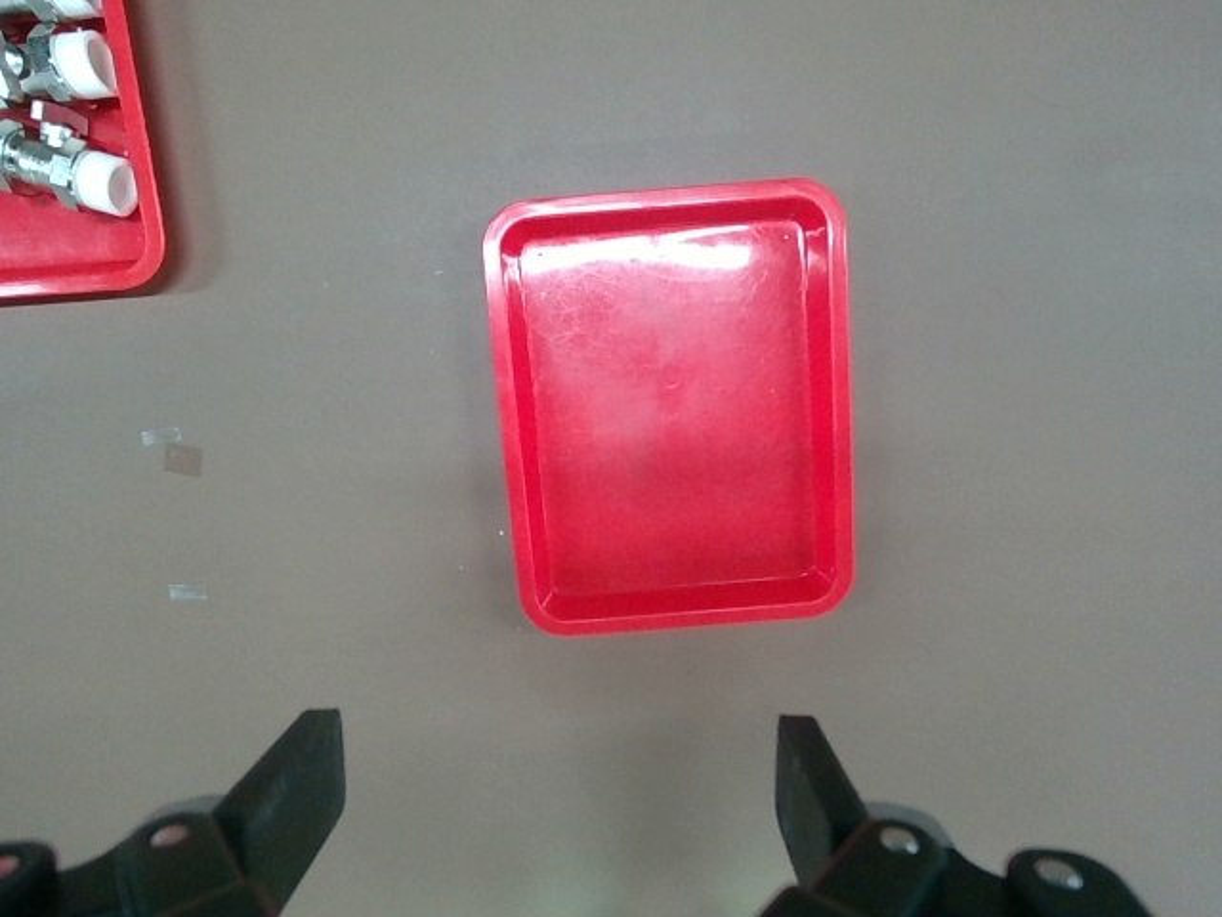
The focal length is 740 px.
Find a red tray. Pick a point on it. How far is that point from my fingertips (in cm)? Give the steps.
Where the fingertips would meet: pixel (567, 730), depth: about 16.4 cm
Red tray: pixel (673, 323), depth: about 57.3 cm
Forward = object depth - fingertip depth = 57.3 - 16.4 = 40.9 cm
Right of the fingertips: about 5.5 cm
Down from the fingertips: about -16.6 cm
Straight-line distance = sqrt(forward^2 + right^2 + down^2) = sqrt(40.9^2 + 5.5^2 + (-16.6)^2) = 44.5 cm
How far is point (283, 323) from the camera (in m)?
0.574
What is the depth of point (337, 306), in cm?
57.2
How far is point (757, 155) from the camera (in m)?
0.551
